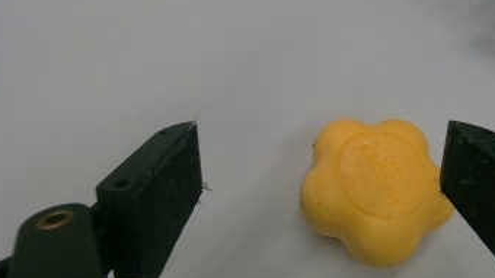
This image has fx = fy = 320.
the orange flower-shaped soap width across: 6 cm
